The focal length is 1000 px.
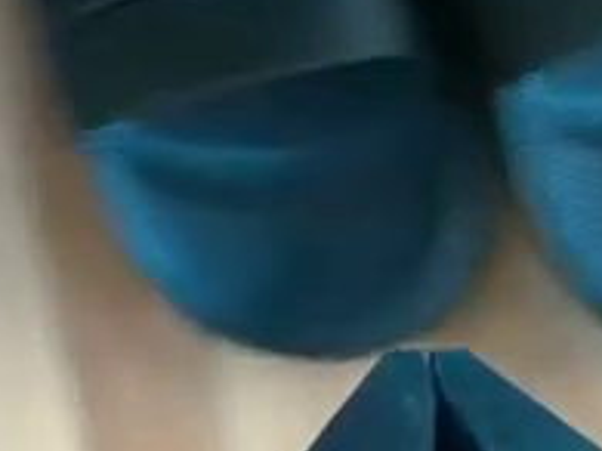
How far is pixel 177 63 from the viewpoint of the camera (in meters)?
0.22

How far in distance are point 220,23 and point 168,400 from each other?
10.1cm

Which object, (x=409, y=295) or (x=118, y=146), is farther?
(x=118, y=146)

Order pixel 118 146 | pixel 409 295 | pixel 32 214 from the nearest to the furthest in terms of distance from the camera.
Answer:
pixel 409 295 < pixel 118 146 < pixel 32 214

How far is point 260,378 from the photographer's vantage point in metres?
0.25

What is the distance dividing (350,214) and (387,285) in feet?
0.06

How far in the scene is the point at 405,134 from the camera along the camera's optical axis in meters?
0.22

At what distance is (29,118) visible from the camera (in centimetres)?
29.1

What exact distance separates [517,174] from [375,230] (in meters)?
0.03

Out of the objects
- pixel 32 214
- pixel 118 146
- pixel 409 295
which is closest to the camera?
pixel 409 295

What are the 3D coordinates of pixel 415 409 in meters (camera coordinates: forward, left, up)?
(0.087, -0.010, -0.016)

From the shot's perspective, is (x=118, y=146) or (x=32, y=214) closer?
(x=118, y=146)

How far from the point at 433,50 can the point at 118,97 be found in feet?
0.25

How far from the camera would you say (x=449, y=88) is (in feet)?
0.71

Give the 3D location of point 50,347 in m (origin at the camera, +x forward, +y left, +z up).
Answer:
(0.277, 0.068, -0.033)

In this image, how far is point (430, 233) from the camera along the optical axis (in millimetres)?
213

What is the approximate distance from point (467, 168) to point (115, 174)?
88 mm

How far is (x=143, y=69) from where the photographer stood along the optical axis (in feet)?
0.74

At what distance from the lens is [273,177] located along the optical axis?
231 millimetres

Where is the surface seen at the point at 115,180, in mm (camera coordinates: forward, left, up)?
(248, 45, 11)

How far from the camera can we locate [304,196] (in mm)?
227

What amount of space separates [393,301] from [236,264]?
40 millimetres
